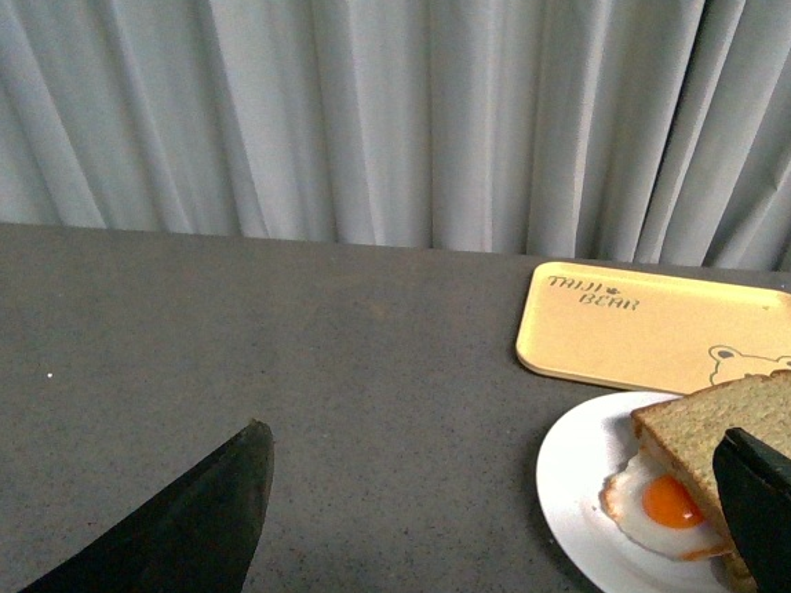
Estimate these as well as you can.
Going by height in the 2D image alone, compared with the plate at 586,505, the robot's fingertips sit higher.
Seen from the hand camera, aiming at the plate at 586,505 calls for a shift down.
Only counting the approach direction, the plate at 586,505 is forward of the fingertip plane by 19 cm.
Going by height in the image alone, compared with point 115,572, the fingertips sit higher.
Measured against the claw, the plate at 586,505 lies right.
